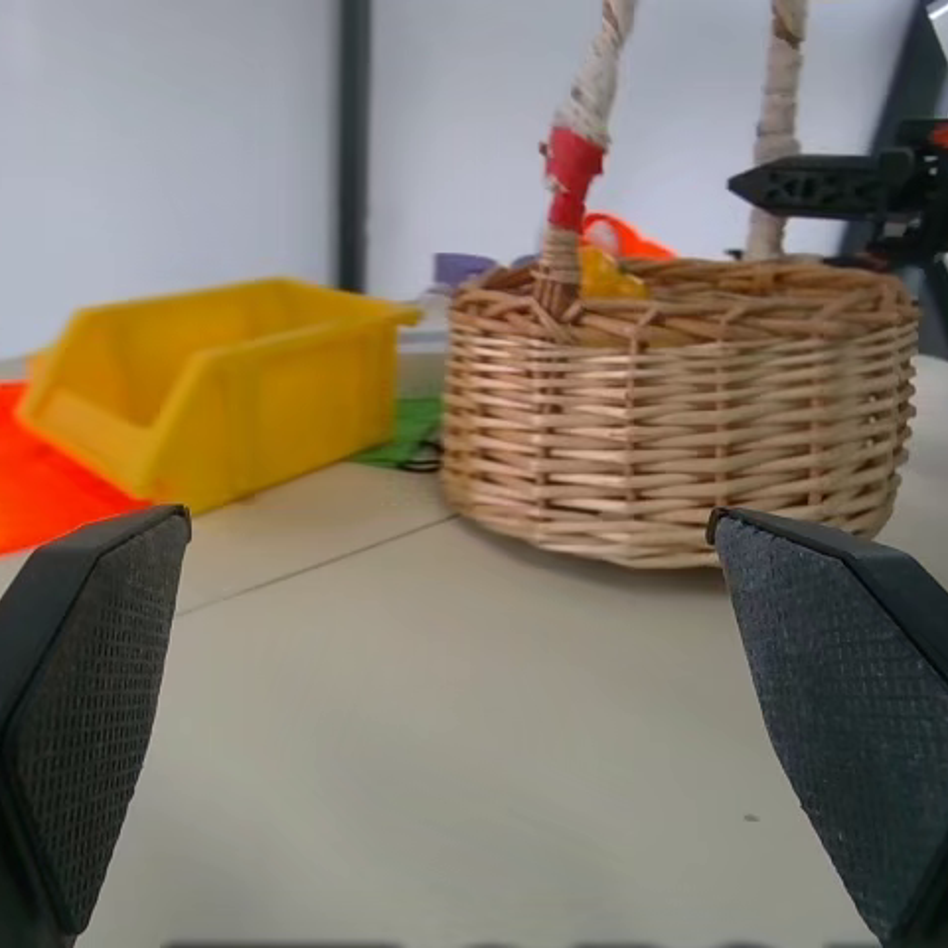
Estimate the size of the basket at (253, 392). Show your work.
Physical span ≈ 18.9 cm
Endpoints: (30, 428), (395, 370)
Span in pixels = √((395 - 30)² + (428 - 370)²) = 370 px
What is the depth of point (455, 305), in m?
0.336
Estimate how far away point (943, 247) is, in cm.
34.2
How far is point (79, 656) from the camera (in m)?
0.068
